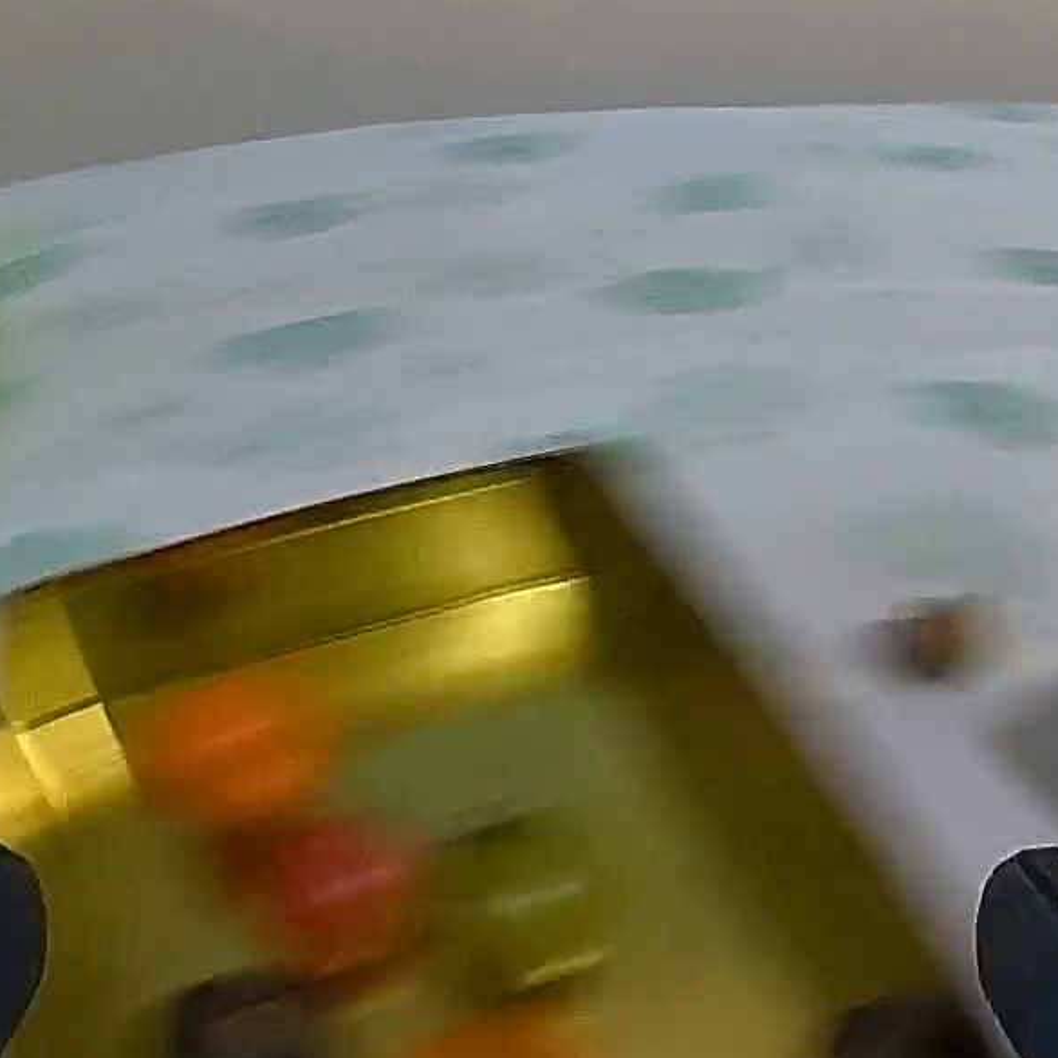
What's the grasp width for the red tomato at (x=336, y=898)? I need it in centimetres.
around 3.3 centimetres

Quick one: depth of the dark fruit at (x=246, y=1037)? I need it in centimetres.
around 19.5 centimetres

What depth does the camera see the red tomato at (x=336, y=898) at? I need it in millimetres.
around 223 millimetres

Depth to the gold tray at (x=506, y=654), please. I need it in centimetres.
around 30.4 centimetres

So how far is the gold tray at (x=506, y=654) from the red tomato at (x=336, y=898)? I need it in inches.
around 3.9 inches

